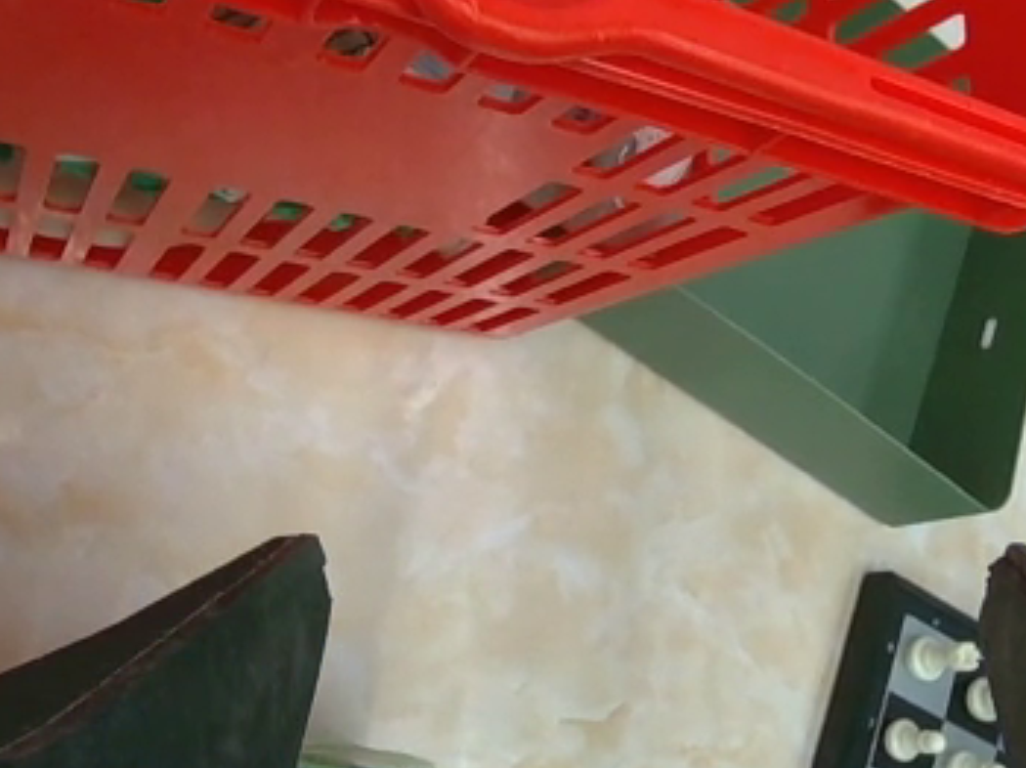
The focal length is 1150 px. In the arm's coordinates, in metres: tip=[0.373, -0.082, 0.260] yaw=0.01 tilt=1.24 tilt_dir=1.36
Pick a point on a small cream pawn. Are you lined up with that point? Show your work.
Small cream pawn: pixel (907, 740)
Where the gripper would land if lowered vertically: (237, 693)
Offset right in the image ≈ 0.253 m
Offset up in the image ≈ -0.009 m
Image right, in the arm's axes = (cos(yaw), sin(yaw)) = (cos(0.01), sin(0.01)) = (1.000, 0.010)
Image up, in the arm's axes = (-sin(yaw), cos(yaw)) = (-0.010, 1.000)
Move = offset right * image right + offset up * image up = 0.253 * (1.000, 0.010) + (-0.009) * (-0.010, 1.000) = (0.253, -0.006) m
Goal = tip + move = (0.373, -0.082) + (0.253, -0.006) = (0.626, -0.088) m
Distance to move = sqrt(0.253^2 + (-0.006)^2) = 0.253 m
Lined up (within 0.02 m)? 0.253 >= 0.02, so no
